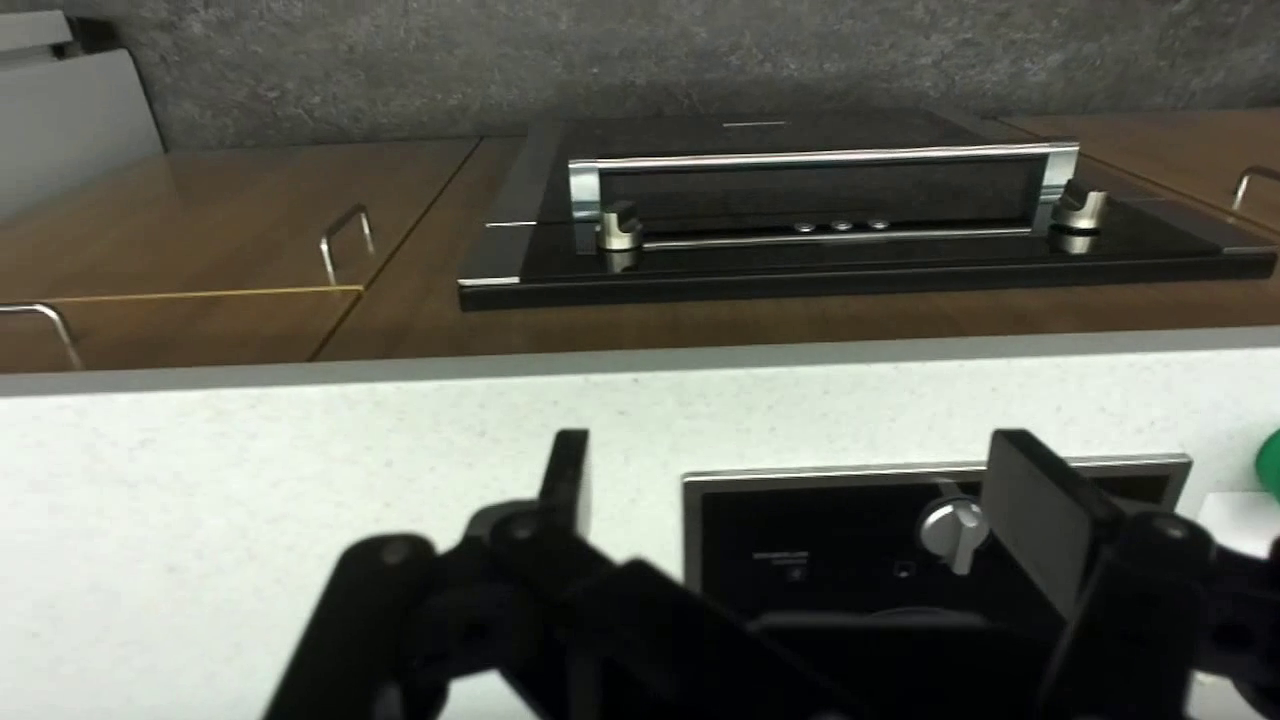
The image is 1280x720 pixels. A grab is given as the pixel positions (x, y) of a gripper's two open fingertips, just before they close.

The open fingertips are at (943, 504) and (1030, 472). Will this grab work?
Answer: No

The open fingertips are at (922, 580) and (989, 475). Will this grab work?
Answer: Yes

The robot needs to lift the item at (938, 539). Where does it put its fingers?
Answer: [[903, 549], [985, 515]]

